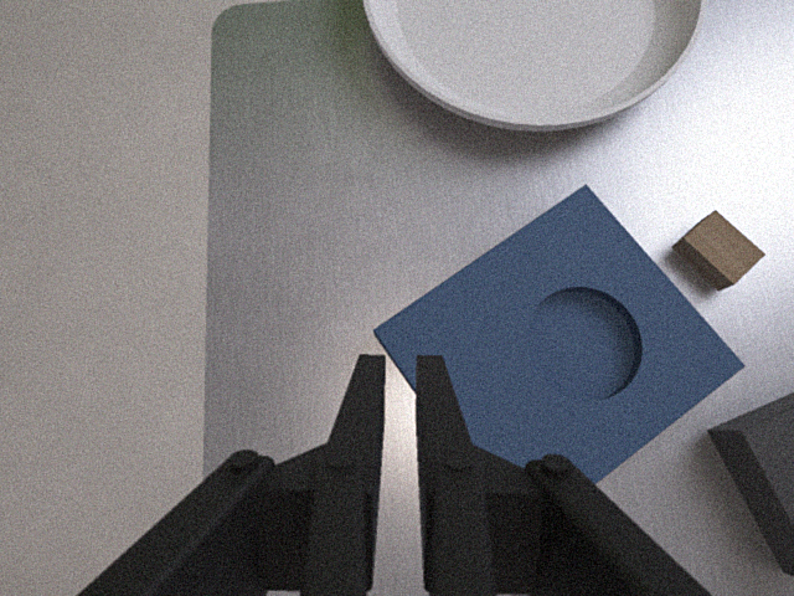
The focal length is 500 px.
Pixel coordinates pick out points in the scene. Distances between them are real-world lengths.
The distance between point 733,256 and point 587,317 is 8cm.
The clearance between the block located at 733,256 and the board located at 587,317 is 2cm.
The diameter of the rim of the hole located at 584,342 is 5cm.
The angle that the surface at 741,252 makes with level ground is 0 degrees.
